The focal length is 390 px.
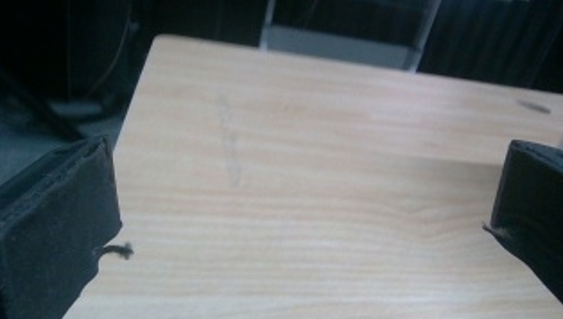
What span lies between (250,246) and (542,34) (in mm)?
1844

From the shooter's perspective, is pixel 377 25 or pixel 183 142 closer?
pixel 183 142

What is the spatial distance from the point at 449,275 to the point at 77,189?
0.203 meters

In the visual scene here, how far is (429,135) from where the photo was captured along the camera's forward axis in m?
0.400

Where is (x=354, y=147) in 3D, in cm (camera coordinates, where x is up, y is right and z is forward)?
(1.1, 6.3, 34.1)

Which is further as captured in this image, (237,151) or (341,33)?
(341,33)

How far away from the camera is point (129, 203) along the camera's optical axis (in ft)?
0.719

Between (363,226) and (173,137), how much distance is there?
0.498 ft

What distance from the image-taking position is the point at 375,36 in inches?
58.78

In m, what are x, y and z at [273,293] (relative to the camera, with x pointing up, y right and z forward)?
(-0.065, -0.004, 0.192)

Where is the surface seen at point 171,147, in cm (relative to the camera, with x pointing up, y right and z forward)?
(0.9, -8.0, 27.8)

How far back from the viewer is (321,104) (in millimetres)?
415

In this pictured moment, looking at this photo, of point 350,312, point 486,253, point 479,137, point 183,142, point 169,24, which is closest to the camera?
point 350,312

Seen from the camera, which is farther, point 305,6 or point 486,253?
point 305,6

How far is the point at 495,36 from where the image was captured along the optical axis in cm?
157.1

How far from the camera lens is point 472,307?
0.641 feet

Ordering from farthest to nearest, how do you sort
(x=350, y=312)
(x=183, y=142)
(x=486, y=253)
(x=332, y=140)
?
(x=332, y=140) → (x=183, y=142) → (x=486, y=253) → (x=350, y=312)

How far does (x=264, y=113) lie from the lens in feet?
1.186

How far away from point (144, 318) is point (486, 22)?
173.4cm

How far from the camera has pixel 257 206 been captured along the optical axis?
0.246 meters

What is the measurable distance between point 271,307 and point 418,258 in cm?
9.6

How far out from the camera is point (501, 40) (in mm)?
1584

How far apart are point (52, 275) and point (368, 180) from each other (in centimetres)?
25.5
